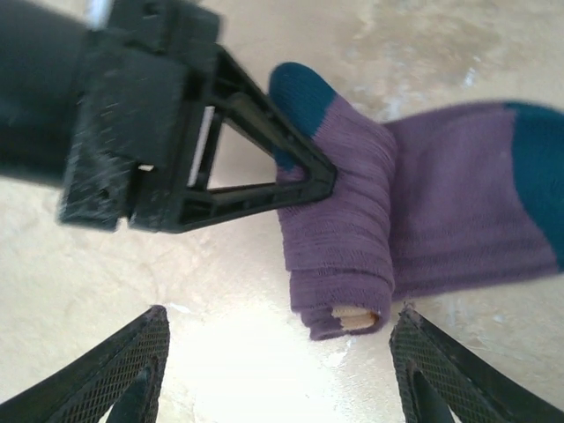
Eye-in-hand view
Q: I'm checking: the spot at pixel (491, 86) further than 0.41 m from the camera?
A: No
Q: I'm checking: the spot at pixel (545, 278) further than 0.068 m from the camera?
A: Yes
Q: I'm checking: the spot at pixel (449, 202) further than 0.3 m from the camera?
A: No
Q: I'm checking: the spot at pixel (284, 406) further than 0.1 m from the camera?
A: Yes
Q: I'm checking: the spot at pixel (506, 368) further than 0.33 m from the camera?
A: No
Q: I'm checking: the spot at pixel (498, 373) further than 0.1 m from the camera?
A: No
